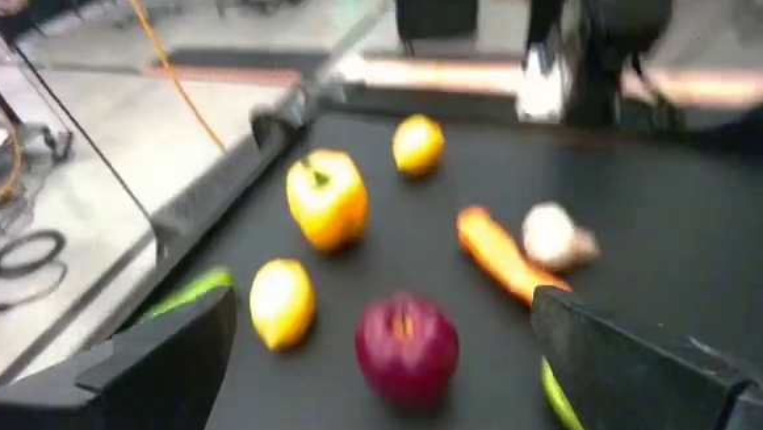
### do i go right to grab the carrot?
Options: Yes | No
Yes

### How much more forward travel do the fingers need to be level with the carrot?
Options: 39.2 centimetres | 103.5 centimetres | 24.1 centimetres | 63.7 centimetres
24.1 centimetres

